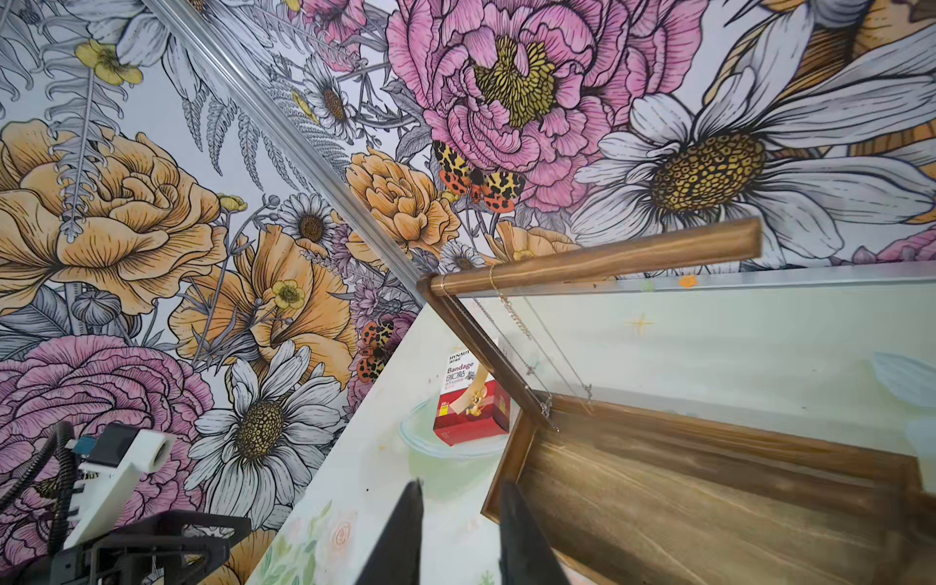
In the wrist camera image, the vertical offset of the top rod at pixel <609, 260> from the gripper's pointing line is 2.8 centimeters up.
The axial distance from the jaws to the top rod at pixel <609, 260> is 10.9 centimeters.
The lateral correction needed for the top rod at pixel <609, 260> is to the right.
